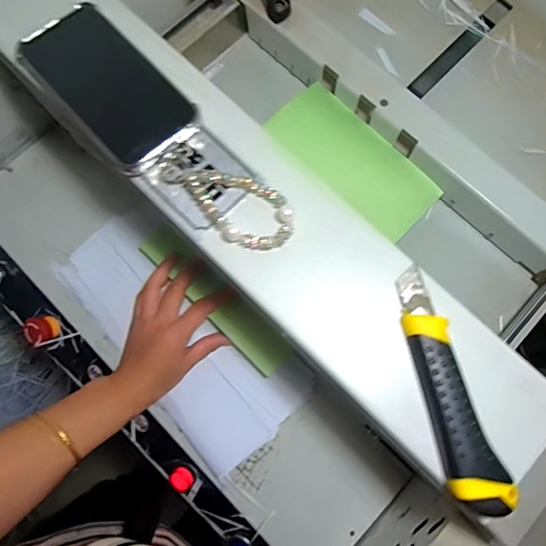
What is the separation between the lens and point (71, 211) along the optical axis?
0.585 metres

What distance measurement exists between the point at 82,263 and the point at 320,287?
13.08 inches

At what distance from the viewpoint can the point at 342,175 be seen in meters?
0.494

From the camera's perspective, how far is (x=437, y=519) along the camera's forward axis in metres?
0.359

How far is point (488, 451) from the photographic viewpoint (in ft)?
0.849

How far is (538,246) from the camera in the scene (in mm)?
461

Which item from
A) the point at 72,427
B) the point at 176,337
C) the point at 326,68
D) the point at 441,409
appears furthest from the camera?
the point at 326,68

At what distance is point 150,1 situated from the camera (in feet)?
1.844

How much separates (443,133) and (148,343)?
1.465 ft

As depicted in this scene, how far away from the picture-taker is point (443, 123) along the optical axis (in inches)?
21.49

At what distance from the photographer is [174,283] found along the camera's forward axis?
1.528 feet

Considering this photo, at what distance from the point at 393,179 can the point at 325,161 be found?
8.3cm

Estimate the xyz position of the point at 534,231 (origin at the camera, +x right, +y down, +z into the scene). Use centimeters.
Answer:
(31.0, -4.9, 47.9)

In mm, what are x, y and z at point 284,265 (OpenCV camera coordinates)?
(10, -6, 314)

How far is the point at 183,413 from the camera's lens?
47.7cm

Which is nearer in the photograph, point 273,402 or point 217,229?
point 217,229

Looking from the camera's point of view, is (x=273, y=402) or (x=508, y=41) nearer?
(x=273, y=402)

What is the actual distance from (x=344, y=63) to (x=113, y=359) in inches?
17.93

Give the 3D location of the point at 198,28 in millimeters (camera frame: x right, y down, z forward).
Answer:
(-90, -304, 534)

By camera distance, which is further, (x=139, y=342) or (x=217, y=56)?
(x=217, y=56)

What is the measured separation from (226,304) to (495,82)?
46.8 centimetres

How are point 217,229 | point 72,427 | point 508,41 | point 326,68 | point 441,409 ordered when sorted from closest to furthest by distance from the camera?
point 441,409 → point 217,229 → point 72,427 → point 326,68 → point 508,41

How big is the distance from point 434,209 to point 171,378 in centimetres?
37.2
